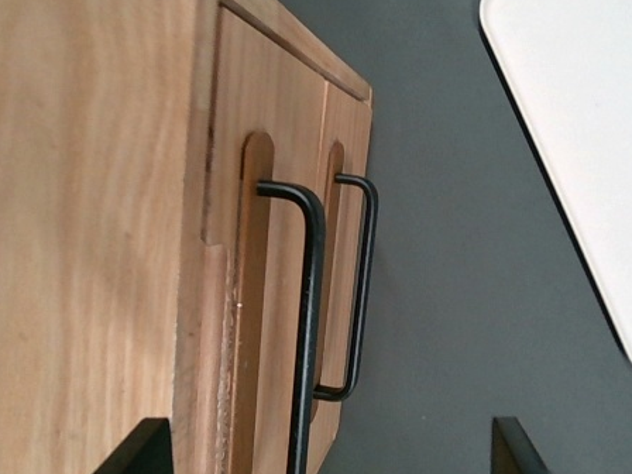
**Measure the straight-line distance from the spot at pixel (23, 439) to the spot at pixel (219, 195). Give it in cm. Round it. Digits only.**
13

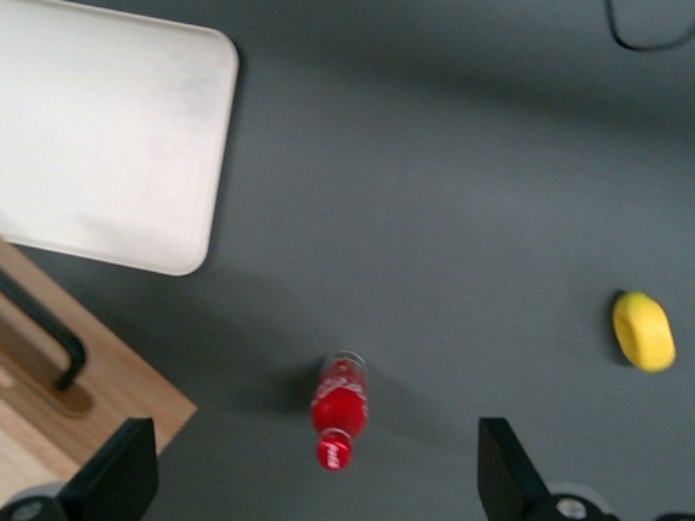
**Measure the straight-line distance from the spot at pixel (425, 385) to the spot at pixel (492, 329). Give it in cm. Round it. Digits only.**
10

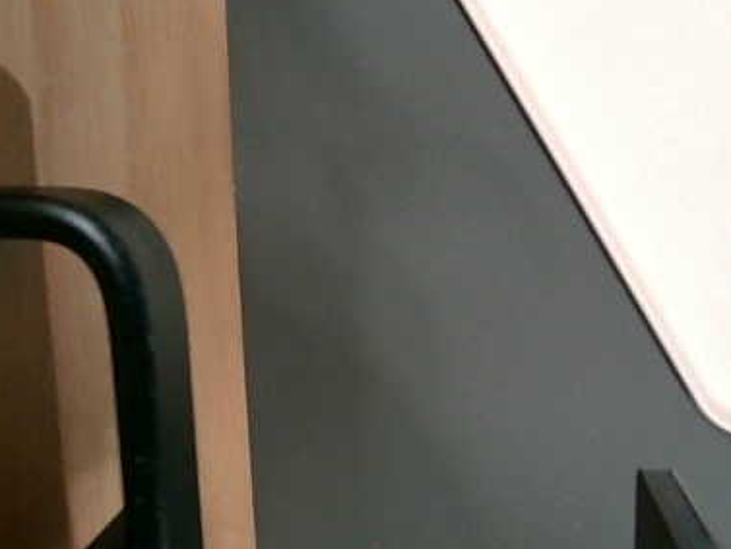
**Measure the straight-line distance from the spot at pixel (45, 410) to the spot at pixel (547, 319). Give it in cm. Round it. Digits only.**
28

